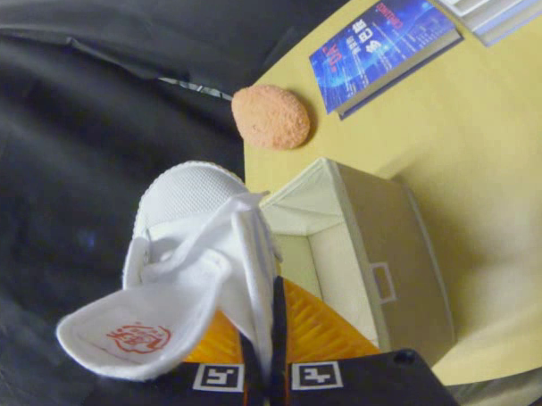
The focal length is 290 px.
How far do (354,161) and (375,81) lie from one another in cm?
14.9

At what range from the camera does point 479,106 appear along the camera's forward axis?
0.287m

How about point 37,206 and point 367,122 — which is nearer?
point 367,122

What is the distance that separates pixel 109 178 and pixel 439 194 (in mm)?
660

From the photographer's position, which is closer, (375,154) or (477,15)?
(477,15)

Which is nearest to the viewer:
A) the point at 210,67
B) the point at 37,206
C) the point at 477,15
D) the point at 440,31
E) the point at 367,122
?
the point at 477,15

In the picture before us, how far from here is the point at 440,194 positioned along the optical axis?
0.329 m

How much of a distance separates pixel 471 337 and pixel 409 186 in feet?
0.816

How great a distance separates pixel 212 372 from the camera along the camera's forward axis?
0.071m

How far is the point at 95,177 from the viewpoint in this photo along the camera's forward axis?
0.593m

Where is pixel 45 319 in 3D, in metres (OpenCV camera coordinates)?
(-0.472, 0.307, 0.439)

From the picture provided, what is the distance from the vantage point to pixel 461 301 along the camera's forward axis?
0.921 feet

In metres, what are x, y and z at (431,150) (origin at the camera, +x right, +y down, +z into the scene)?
(0.216, -0.075, 0.345)

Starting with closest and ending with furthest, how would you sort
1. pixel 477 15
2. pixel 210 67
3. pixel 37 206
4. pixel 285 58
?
pixel 477 15, pixel 37 206, pixel 285 58, pixel 210 67

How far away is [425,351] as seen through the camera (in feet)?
0.725

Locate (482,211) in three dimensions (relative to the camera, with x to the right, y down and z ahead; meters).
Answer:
(0.249, 0.019, 0.282)

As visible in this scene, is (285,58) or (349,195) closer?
(349,195)

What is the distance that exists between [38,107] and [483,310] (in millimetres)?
948

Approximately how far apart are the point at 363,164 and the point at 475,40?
28.9 cm

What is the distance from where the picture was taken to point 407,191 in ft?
1.193

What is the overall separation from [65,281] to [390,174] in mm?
660

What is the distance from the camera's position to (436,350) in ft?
0.767

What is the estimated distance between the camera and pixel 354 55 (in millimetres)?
421
